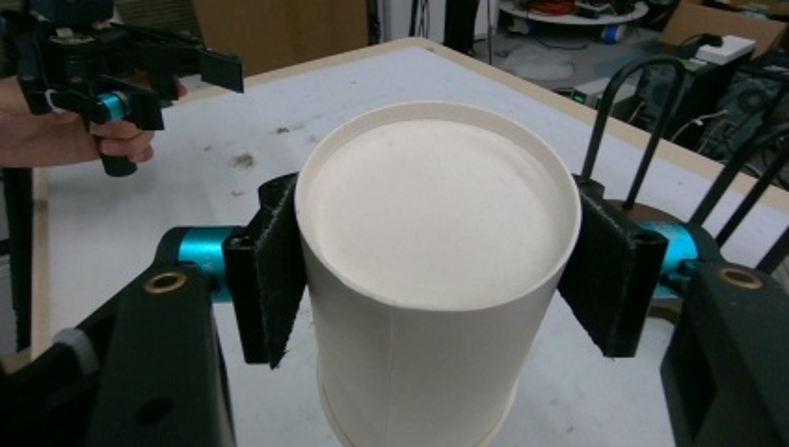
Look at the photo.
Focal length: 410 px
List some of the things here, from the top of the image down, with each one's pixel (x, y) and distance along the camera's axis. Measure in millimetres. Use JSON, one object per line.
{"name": "cardboard box", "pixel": [689, 19], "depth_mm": 2163}
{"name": "cardboard box", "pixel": [267, 34], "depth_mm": 1688}
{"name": "white power adapter", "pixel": [732, 47], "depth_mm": 1360}
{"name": "black computer tower", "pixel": [756, 97], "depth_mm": 1324}

